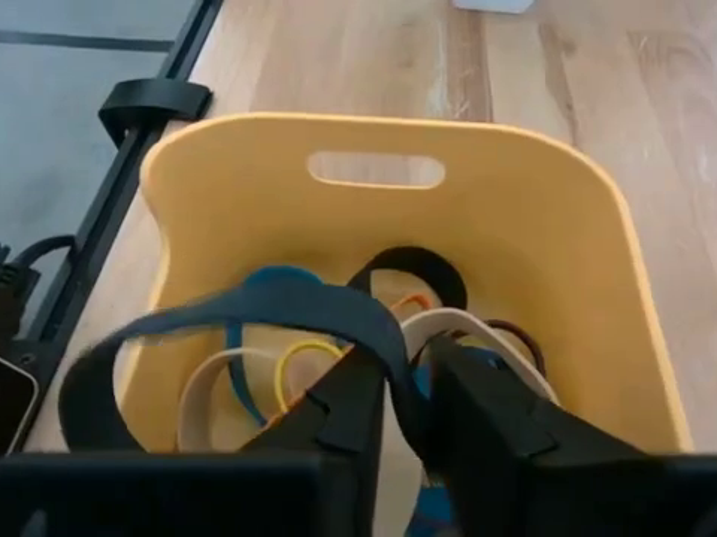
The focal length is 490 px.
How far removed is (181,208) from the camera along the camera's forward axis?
0.163 m

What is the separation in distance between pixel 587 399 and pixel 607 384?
11mm

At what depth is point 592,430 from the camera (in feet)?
0.212

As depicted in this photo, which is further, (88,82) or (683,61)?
(88,82)

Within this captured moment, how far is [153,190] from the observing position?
152 mm

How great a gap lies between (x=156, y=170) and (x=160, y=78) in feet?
0.527

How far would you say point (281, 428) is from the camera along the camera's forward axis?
64mm

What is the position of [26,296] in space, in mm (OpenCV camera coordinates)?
(-130, 11, 187)

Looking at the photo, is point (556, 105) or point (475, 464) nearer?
point (475, 464)

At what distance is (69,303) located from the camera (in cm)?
20.9

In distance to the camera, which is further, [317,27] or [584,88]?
[317,27]

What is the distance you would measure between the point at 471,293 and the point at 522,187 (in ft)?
0.173

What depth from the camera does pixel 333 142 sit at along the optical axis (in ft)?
0.535

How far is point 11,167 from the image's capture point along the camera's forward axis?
1.333 meters

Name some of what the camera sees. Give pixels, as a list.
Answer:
- dark blue band (242, 315)

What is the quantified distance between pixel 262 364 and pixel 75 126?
5.103 feet

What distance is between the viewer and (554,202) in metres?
0.157

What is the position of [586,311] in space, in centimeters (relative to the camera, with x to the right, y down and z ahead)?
(6.8, 1.3, 14.4)
